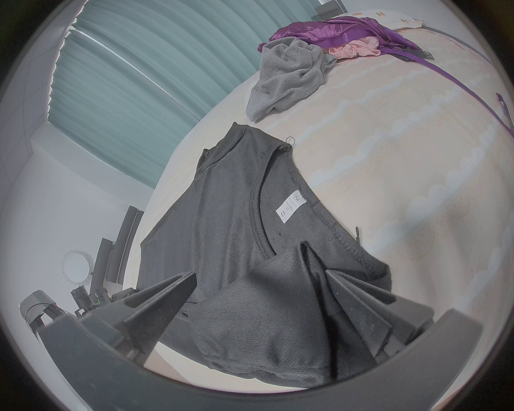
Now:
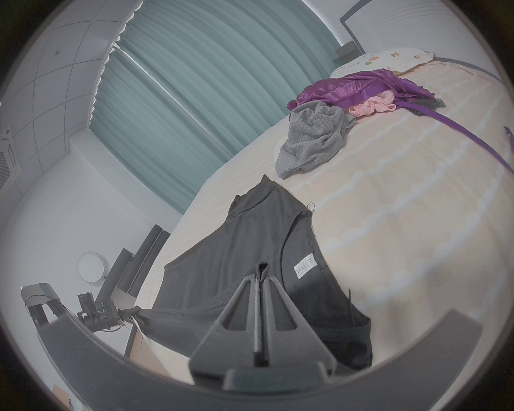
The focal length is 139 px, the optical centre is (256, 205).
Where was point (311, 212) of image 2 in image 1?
[291, 145]
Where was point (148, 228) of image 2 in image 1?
[124, 212]
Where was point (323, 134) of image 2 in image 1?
[301, 68]
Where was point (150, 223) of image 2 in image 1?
[125, 205]
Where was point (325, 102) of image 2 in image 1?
[301, 39]
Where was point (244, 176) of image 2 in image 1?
[214, 132]
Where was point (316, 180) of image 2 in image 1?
[294, 116]
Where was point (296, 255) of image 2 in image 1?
[278, 196]
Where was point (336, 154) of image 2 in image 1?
[316, 91]
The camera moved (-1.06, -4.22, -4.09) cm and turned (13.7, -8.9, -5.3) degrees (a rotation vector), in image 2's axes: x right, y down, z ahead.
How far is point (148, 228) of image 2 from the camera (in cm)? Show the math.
Same point in image 1: (124, 212)
Lens distortion: too large to triangulate
Estimated depth ≈ 202.9 cm
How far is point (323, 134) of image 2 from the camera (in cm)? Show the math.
Same point in image 1: (301, 68)
Lens distortion: too large to triangulate
Estimated depth ≈ 26.3 cm
